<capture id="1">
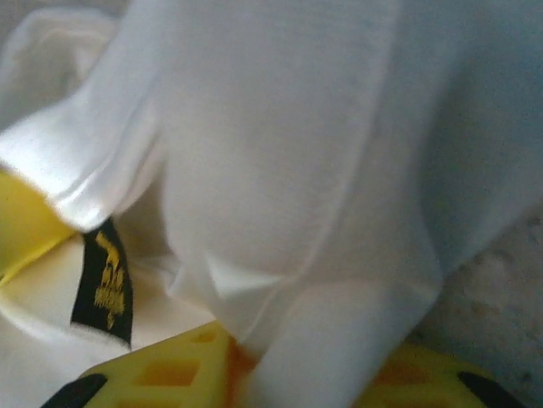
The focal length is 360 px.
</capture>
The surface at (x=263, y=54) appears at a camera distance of eight centimetres.
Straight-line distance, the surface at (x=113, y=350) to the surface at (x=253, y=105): eleven centimetres.
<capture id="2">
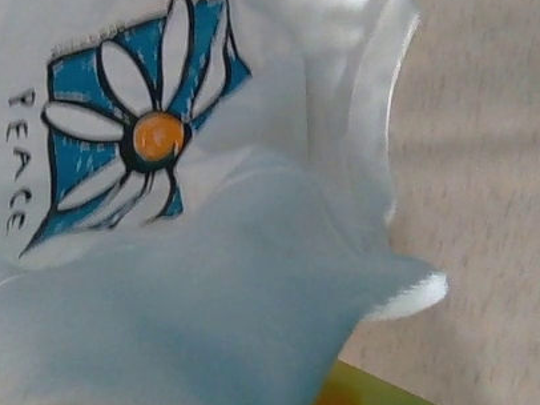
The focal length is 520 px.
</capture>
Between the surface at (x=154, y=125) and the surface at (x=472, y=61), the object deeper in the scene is the surface at (x=154, y=125).
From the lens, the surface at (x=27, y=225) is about forty-two centimetres away.
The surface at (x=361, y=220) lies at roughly thirty-four centimetres from the camera.
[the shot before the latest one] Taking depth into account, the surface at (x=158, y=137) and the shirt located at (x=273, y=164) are three centimetres apart.
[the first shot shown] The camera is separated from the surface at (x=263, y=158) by seven centimetres.
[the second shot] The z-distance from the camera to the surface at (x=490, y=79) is thirty-three centimetres.
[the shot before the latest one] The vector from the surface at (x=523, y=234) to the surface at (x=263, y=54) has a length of six centimetres.
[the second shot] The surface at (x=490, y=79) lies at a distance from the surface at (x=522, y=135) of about four centimetres.
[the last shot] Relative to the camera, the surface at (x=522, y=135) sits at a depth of thirty-two centimetres.
